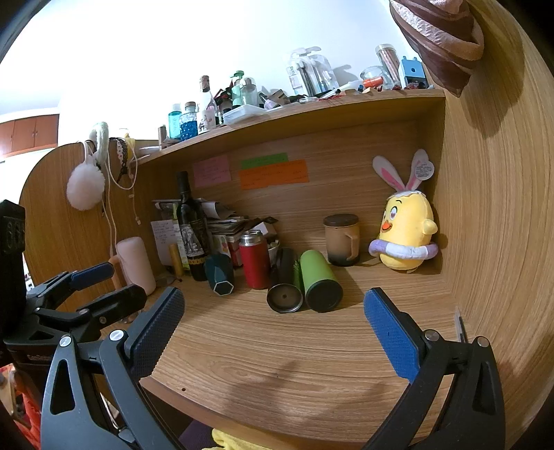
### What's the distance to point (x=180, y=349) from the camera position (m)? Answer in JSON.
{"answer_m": 0.29}

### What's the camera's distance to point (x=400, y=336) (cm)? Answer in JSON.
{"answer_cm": 7}

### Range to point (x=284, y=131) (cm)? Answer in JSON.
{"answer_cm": 46}

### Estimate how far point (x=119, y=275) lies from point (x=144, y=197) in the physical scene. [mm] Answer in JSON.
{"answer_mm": 260}

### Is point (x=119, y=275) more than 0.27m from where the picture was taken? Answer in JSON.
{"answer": true}

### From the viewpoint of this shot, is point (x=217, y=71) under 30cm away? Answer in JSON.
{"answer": false}

